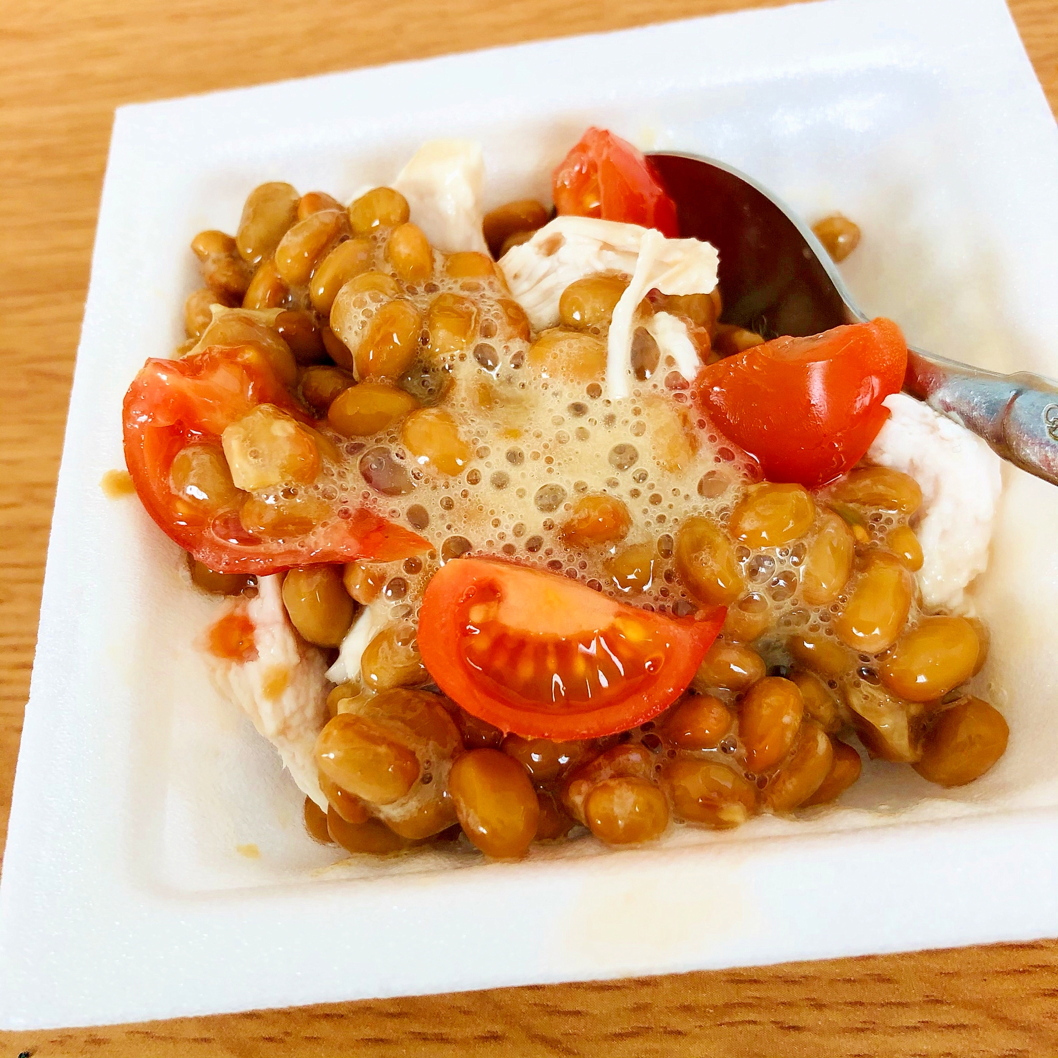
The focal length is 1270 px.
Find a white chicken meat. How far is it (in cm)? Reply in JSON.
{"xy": [278, 683], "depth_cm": 11.4}
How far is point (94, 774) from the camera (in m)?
0.10
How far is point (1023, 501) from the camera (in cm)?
11.8
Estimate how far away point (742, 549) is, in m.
0.11
